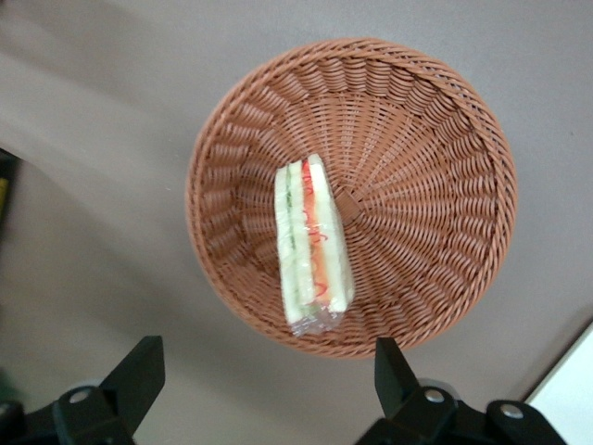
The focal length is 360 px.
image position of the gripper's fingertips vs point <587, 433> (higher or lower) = higher
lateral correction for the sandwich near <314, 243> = right
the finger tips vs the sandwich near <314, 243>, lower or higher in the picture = lower
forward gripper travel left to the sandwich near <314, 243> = 0.13 metres
